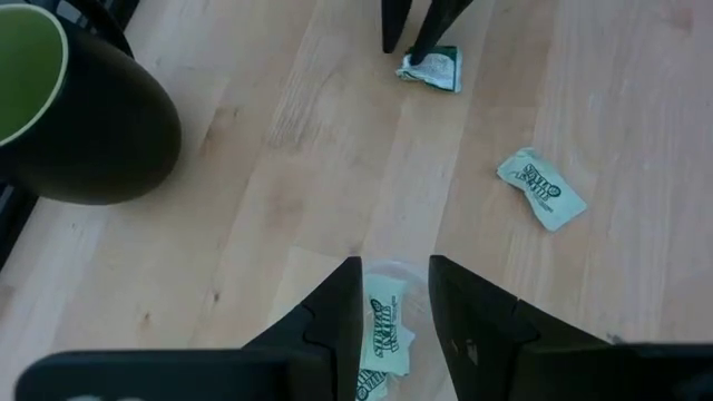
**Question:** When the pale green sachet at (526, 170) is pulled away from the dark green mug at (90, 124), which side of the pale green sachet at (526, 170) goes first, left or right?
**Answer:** right

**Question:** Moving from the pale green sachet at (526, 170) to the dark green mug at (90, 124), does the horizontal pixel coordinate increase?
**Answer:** no

